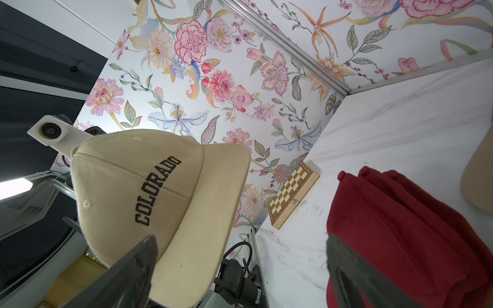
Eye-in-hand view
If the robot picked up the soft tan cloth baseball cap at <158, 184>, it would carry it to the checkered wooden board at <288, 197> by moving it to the right in the frame.
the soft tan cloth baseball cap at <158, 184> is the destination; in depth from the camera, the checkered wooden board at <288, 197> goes closer
